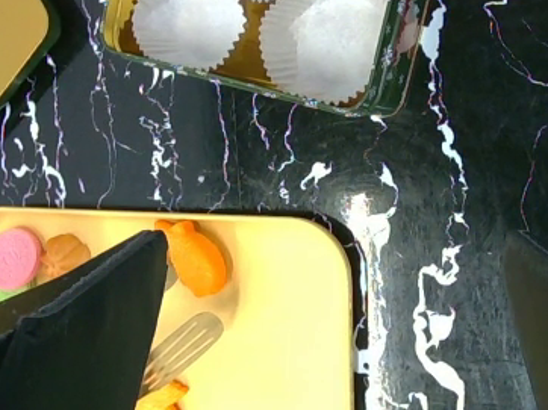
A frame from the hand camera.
The pink cookie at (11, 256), when compared with the paper cup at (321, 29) in the photo, sits on the left.
The yellow tray at (267, 407), compared to the pink cookie, appears on the right side in the image.
The yellow tray at (267, 407) is the target; the vertical direction the pink cookie needs to travel in the image is down.
Vertical direction in the photo, the paper cup to the pink cookie: down.
